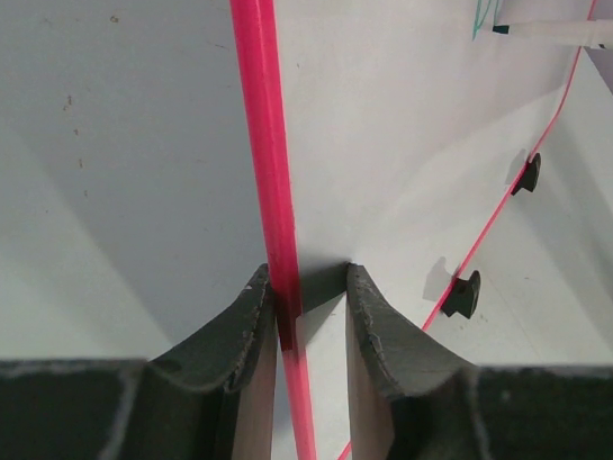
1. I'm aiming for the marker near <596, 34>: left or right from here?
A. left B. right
B
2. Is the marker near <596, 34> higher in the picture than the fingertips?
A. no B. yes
B
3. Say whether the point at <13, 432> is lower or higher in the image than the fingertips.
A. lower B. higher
A
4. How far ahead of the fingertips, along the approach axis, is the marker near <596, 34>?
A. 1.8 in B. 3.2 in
B
